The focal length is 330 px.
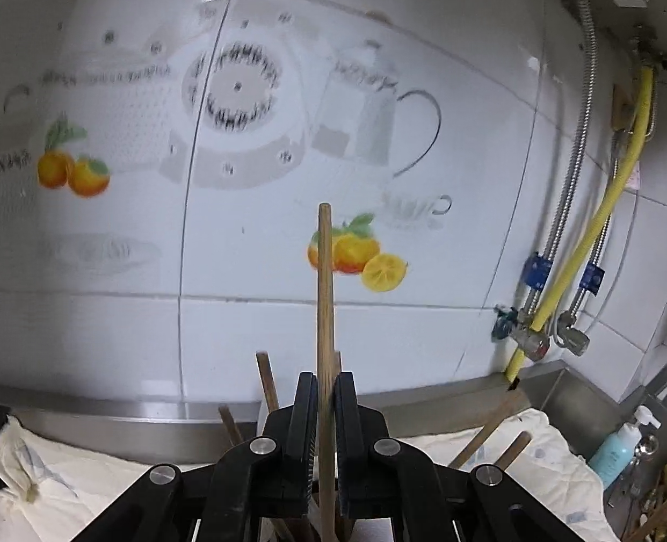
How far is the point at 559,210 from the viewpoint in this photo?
1.040 feet

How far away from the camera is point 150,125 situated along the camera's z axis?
188 mm

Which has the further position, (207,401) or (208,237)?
(207,401)

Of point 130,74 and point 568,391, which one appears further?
point 568,391

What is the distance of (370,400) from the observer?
0.341 meters

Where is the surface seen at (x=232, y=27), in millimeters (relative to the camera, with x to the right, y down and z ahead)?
(-70, -175, 181)

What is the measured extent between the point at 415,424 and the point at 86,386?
0.371 m

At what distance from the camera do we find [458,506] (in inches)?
2.38

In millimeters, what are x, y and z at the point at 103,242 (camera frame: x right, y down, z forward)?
(-170, -24, 202)

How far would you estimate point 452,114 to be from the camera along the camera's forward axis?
10.48 inches

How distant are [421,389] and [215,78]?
1.267ft

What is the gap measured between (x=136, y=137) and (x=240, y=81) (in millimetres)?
82

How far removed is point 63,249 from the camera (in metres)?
0.190

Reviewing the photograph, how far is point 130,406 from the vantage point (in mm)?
244

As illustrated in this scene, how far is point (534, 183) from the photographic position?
1.096 ft

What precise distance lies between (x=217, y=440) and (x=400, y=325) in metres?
0.216
